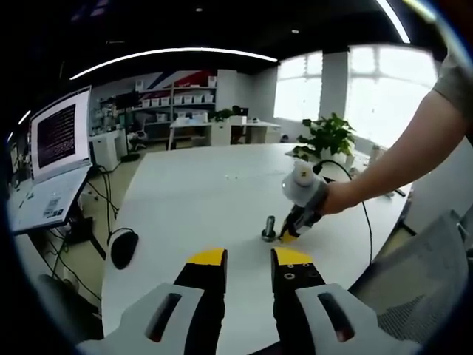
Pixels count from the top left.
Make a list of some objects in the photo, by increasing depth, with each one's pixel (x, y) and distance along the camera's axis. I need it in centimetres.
- white desk: [181, 204], 47.6 cm
- green potted plant: [332, 135], 92.6 cm
- white desk: [218, 134], 296.9 cm
- green potted plant: [222, 115], 319.3 cm
- white storage bin: [139, 86], 364.2 cm
- white storage bin: [178, 100], 427.9 cm
- white storage bin: [187, 99], 437.3 cm
- white storage bin: [211, 80], 445.7 cm
- white storage bin: [197, 98], 451.0 cm
- white storage bin: [208, 98], 469.5 cm

